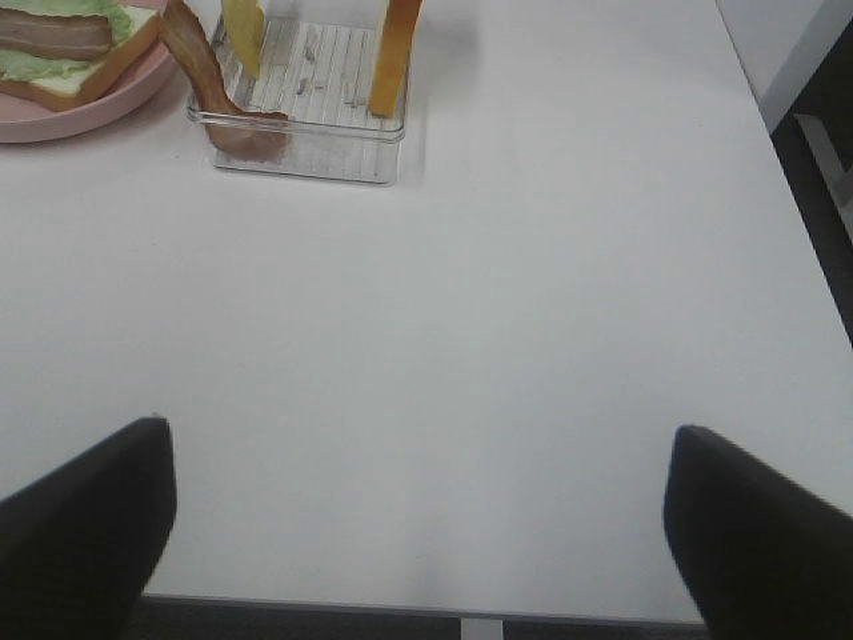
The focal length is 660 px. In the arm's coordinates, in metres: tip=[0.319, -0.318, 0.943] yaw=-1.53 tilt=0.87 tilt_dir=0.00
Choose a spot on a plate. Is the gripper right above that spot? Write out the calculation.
Plate: at (24, 120)
Going straight down, the gripper lands at: (392, 589)
Offset right in the picture ≈ -0.230 m
Offset up in the picture ≈ 0.261 m
Picture right, in the arm's axes = (cos(yaw), sin(yaw)) = (cos(-1.53), sin(-1.53)) = (0.041, -0.999)
Picture up, in the arm's axes = (-sin(yaw), cos(yaw)) = (0.999, 0.041)
Move = offset right × picture right + offset up × picture up = -0.230 × (0.041, -0.999) + 0.261 × (0.999, 0.041) = (0.251, 0.240) m
New position = tip + move = (0.319, -0.318) + (0.251, 0.240) = (0.570, -0.078) m
Distance to move = √(0.251² + 0.240²) = 0.347 m
Lined up (within 0.02 m)? 0.347 ≥ 0.02, so no
